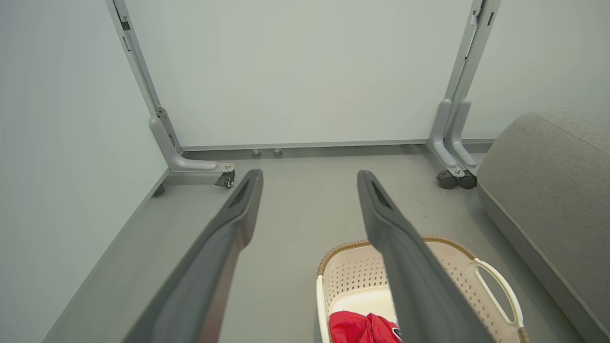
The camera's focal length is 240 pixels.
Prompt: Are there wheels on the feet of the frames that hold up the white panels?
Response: Yes, there are wheels.

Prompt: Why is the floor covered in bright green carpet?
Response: The floor isn't bright green carpet; it is a plain, smooth grey surface.

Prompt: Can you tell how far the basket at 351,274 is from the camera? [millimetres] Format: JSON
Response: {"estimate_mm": 526}

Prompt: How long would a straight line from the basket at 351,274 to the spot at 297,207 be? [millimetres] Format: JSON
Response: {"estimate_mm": 305}

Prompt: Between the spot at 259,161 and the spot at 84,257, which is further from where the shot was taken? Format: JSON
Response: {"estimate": "spot at 259,161"}

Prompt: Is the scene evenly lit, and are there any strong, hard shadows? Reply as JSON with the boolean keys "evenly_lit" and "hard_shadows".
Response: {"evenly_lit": true, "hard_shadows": false}

